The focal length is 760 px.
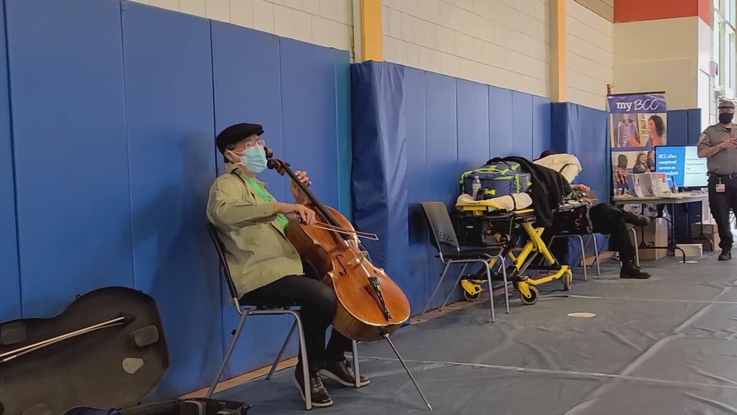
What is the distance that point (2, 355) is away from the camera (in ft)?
8.74

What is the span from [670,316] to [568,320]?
0.69 metres

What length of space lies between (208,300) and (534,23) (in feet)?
17.0

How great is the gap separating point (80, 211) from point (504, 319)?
3.04 metres

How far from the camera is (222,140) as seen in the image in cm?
352

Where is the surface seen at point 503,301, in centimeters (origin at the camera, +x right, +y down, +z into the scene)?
(109, 76, 614)

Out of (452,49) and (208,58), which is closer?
(208,58)

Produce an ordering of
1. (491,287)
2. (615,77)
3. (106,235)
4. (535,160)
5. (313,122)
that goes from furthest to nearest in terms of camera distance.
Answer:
1. (615,77)
2. (535,160)
3. (491,287)
4. (313,122)
5. (106,235)

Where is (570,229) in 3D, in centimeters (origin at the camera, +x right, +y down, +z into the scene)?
(175, 19, 655)

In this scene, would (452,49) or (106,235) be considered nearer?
(106,235)

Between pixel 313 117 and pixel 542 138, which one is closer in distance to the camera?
pixel 313 117

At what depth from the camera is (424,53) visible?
569 cm

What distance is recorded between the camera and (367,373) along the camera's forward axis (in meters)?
3.90

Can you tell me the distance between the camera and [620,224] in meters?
6.82

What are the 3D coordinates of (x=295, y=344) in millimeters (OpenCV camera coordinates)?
(-414, 779, 4354)

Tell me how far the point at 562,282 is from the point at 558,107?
2.15 metres

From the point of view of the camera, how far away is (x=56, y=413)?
277 cm

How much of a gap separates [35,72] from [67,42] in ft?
0.64

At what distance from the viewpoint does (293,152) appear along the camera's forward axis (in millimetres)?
4323

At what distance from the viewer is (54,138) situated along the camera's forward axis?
119 inches

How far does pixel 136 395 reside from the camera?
3.02m

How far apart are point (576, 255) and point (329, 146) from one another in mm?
4106

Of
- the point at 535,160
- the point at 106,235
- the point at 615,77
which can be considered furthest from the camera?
the point at 615,77
